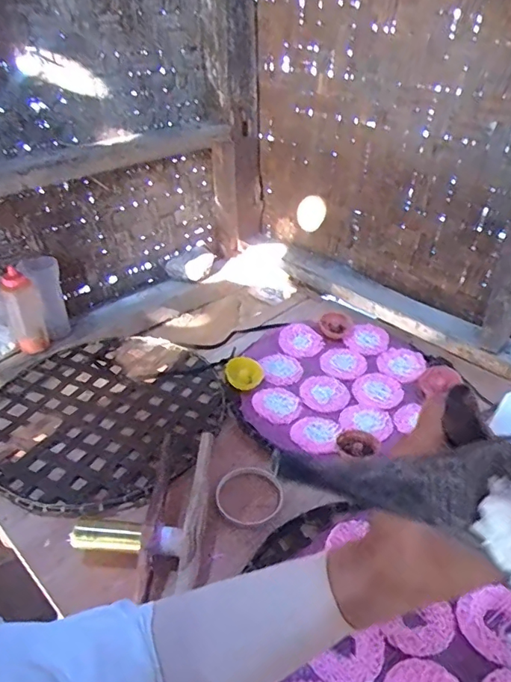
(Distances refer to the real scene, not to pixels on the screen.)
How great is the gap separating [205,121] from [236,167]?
0.423ft

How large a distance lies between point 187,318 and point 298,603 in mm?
1076

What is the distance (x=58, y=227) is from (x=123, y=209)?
176 millimetres

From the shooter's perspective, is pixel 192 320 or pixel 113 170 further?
pixel 192 320

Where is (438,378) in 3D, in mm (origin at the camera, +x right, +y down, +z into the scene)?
(301, 62, 808)

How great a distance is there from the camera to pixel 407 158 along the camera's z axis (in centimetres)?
104.7

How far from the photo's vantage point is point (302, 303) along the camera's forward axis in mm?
1074

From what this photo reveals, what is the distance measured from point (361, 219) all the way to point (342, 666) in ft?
3.058

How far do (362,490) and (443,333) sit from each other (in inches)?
35.08

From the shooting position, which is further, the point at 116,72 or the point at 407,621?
the point at 116,72

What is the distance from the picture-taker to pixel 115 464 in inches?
26.95

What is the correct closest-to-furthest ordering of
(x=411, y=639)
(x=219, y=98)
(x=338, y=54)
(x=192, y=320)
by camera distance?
(x=411, y=639) → (x=338, y=54) → (x=219, y=98) → (x=192, y=320)

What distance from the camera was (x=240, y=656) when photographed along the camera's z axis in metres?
0.309

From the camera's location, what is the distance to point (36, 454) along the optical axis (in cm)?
70.0

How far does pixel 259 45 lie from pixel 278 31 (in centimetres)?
5.0

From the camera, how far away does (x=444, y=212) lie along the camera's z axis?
1.043 metres

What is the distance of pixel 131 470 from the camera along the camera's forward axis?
670 millimetres

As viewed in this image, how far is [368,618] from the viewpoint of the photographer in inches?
10.77

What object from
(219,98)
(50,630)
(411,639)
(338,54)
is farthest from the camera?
(219,98)

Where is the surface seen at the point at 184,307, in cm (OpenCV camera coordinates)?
(-19.1, -8.8, 131.9)

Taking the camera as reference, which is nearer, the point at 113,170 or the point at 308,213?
the point at 113,170

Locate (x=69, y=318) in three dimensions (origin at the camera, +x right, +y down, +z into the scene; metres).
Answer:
(-0.424, -0.049, 1.108)

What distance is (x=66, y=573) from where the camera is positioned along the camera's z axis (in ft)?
1.820
